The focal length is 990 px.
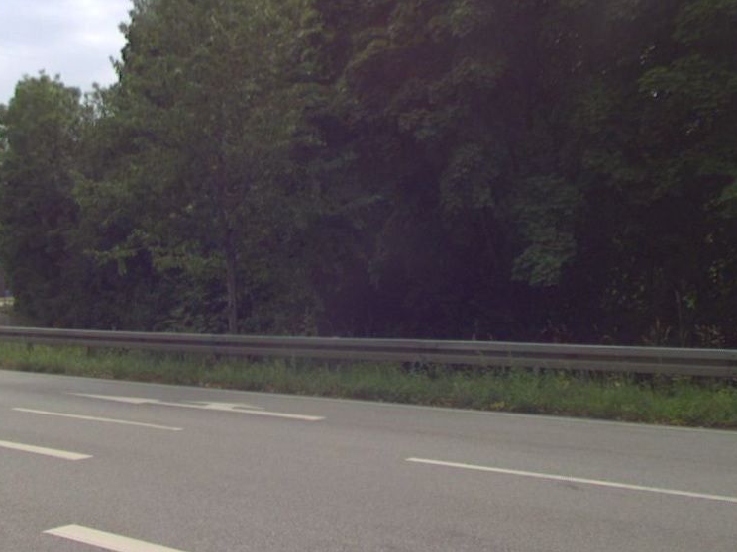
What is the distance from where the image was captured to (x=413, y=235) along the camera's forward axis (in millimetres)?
22746

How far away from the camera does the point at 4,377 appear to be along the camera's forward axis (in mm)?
17771

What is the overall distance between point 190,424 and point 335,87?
12.0m

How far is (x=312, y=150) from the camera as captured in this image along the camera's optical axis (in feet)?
65.4

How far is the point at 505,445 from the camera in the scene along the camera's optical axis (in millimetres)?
9903

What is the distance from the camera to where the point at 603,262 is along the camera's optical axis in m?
22.2

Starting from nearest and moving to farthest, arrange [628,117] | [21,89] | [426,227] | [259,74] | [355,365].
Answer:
1. [355,365]
2. [259,74]
3. [628,117]
4. [426,227]
5. [21,89]

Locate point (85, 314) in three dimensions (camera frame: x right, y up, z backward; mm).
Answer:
(-10665, -1413, -36131)

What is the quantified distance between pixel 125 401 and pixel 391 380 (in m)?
3.83

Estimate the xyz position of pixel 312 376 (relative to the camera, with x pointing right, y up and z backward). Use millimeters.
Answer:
(-877, -1479, -15054)

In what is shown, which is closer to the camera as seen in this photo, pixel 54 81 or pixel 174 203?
pixel 174 203

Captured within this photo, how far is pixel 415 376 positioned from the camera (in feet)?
44.3

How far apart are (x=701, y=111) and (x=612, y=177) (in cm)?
194

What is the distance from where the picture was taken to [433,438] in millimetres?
10237

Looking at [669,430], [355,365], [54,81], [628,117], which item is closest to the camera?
[669,430]

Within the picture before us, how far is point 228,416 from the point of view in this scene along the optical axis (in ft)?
39.2

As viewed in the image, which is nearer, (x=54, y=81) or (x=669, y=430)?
(x=669, y=430)

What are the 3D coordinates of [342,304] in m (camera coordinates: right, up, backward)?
(-0.75, -0.73, -26.26)

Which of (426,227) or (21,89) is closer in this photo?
(426,227)

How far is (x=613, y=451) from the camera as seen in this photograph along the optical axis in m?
9.67

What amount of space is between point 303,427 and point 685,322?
39.8 ft

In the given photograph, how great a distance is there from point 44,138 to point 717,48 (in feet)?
90.2

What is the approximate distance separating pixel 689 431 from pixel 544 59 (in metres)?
10.6
